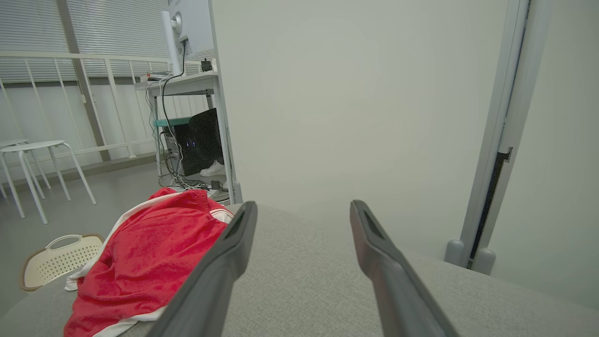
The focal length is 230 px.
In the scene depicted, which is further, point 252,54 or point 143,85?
point 143,85

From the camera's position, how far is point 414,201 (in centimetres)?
66.3

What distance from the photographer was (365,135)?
69.4 centimetres

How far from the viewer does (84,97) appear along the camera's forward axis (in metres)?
2.267

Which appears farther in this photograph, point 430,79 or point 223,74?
point 223,74

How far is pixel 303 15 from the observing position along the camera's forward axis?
693mm

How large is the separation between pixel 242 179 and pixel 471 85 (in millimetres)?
947

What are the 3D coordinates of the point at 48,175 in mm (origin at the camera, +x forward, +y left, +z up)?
(2146, 2435, 116)

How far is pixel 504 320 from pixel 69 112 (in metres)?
3.347

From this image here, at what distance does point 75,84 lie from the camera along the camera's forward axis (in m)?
2.212

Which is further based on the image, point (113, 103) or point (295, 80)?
point (113, 103)

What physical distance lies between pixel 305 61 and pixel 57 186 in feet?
8.821

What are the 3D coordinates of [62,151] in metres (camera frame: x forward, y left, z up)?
(2.159, 2.297, 0.348)

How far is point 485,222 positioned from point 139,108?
328.3 cm

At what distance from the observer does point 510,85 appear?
1.531 feet

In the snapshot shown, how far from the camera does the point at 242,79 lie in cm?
93.5

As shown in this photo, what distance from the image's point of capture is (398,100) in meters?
0.609
